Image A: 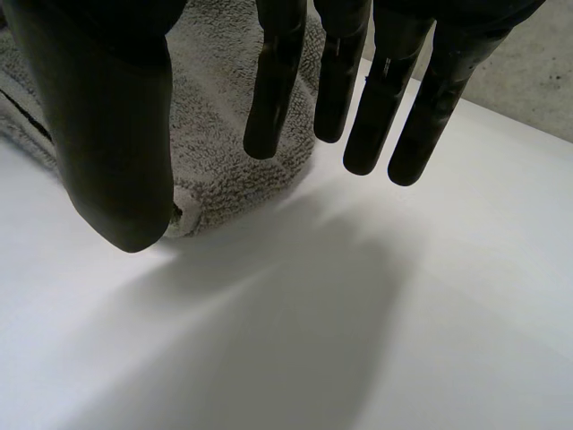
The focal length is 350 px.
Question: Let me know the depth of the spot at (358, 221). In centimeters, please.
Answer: 28.4 centimeters

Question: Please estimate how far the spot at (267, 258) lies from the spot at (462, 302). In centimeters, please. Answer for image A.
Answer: 13.7 centimeters

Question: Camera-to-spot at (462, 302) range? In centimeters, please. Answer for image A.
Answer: 24.1 centimeters

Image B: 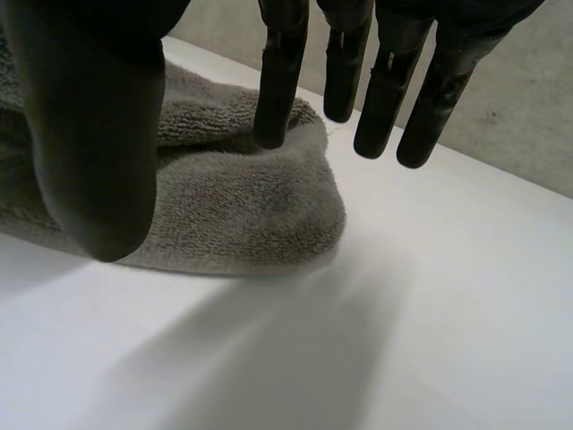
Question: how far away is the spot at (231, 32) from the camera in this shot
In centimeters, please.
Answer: 79.6 centimeters

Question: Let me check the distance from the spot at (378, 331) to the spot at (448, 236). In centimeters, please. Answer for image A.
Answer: 12.3 centimeters

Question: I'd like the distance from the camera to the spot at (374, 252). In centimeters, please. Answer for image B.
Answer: 33.5 centimeters

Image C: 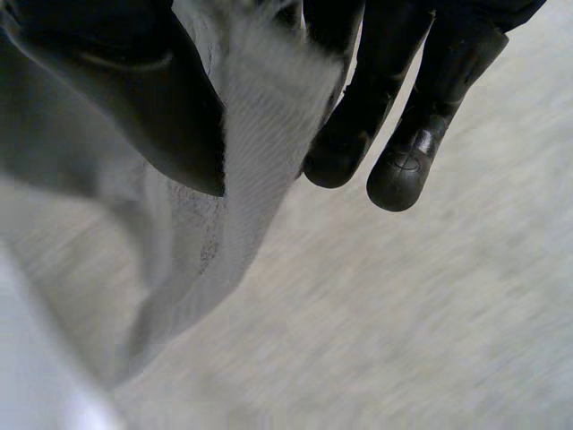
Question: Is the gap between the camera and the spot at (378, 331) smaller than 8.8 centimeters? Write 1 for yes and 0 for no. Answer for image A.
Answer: 0

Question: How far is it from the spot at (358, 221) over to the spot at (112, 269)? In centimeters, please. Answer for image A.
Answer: 18.1 centimeters

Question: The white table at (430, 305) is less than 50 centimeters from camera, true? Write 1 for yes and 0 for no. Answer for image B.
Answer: 1

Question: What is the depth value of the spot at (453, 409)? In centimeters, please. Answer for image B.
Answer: 22.5 centimeters

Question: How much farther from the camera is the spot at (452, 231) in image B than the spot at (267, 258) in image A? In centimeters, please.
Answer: 15.6 centimeters

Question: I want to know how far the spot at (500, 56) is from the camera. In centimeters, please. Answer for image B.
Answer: 55.2 centimeters

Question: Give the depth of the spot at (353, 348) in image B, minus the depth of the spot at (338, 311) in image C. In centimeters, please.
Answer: -28.9 centimeters

